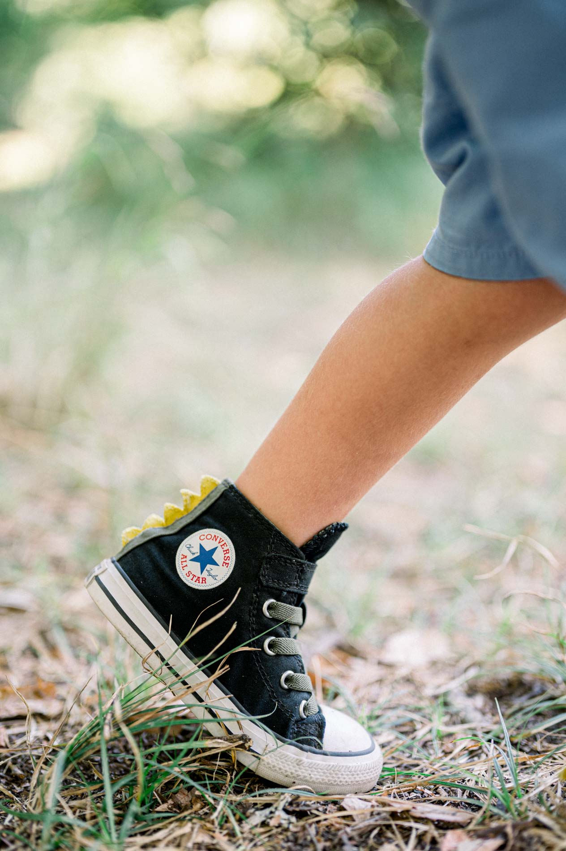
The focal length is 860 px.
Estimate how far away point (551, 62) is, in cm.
33.9
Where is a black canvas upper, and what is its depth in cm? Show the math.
Location: (255, 585)
Edge pixels: (193, 510), (310, 745)
Size in pixels = √((310 - 193)² + (745 - 510)²) = 263 px
Physical size ≈ 13.8 cm
Distance from the camera = focal length × physical size / size in pixels = 860 × 13.8 / 263 = 45.1 cm
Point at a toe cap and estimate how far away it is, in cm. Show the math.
Location: (345, 733)
Edge pixels: (321, 708), (370, 749)
Size in pixels = √((370 - 321)² + (749 - 708)²) = 64 px
Physical size ≈ 3.4 cm
Distance from the camera = focal length × physical size / size in pixels = 860 × 3.4 / 64 = 45.7 cm
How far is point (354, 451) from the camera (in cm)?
42.5
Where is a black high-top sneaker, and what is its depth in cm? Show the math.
Location: (257, 614)
Edge pixels: (155, 515), (341, 793)
Size in pixels = √((341 - 155)² + (793 - 515)²) = 334 px
Physical size ≈ 17.6 cm
Distance from the camera = focal length × physical size / size in pixels = 860 × 17.6 / 334 = 45.3 cm
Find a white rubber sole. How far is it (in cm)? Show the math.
Location: (220, 705)
Edge pixels: (85, 582), (345, 794)
Size in pixels = √((345 - 85)² + (794 - 582)²) = 335 px
Physical size ≈ 17.2 cm
Distance from the camera = focal length × physical size / size in pixels = 860 × 17.2 / 335 = 44.2 cm
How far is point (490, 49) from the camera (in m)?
0.342
